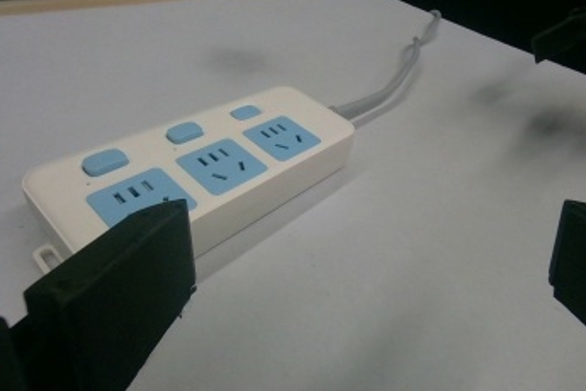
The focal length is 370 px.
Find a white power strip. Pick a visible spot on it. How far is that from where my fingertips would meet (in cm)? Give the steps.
Where the fingertips would meet: at (369, 211), depth ≈ 11.4 cm
White power strip: at (236, 157), depth ≈ 19.5 cm
Forward = object depth − fingertip depth = 19.5 − 11.4 = 8.1 cm
Right of the fingertips ≈ -6.3 cm
Down from the fingertips ≈ -2.3 cm
Straight-line distance = √(forward² + right² + down²) = √(8.1² + (-6.3)² + (-2.3)²) = 10.5 cm
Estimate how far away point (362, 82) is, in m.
0.356
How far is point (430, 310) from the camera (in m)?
0.184
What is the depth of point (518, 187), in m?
0.277
